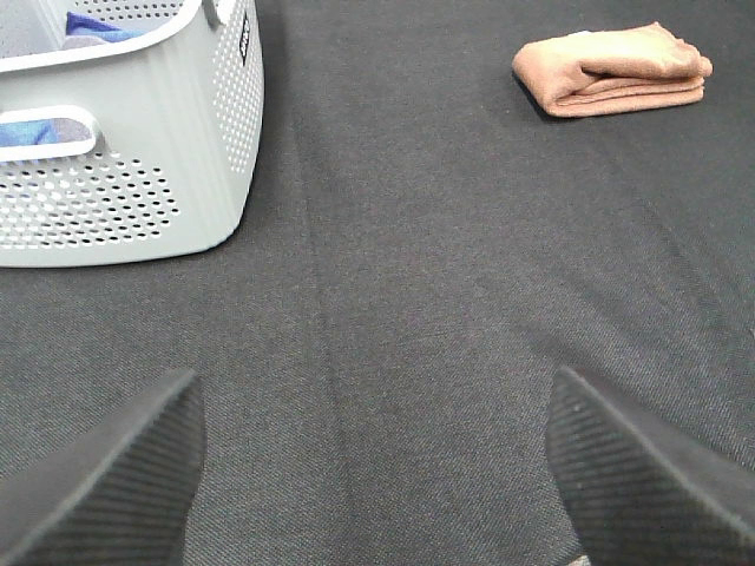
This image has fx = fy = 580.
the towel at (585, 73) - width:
80 mm.
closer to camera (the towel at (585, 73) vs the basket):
The basket.
